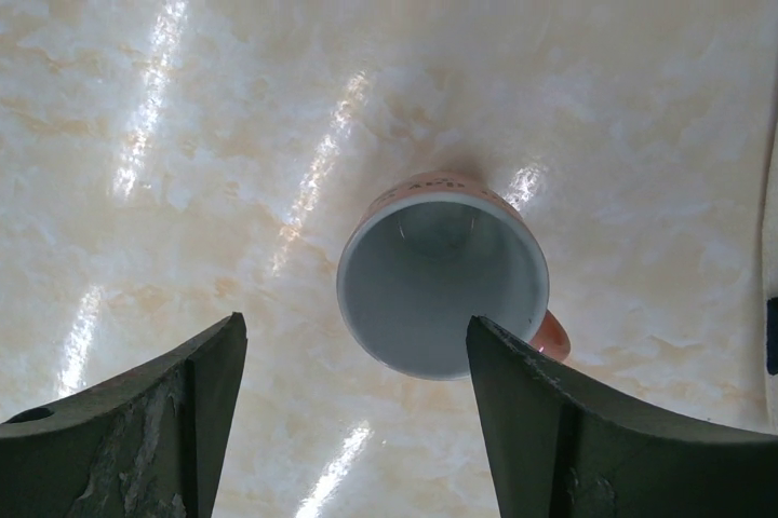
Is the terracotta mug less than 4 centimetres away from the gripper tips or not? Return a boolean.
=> false
